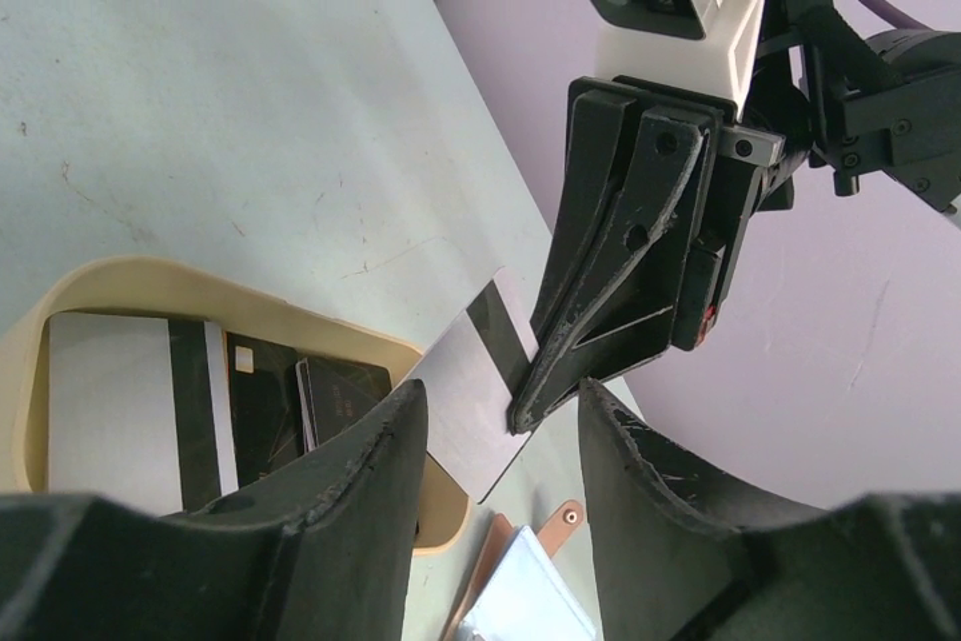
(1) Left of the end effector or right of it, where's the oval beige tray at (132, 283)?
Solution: left
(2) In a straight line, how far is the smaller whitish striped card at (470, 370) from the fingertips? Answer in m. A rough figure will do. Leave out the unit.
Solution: 0.04
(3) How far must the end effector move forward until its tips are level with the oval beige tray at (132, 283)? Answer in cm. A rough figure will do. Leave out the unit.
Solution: 5
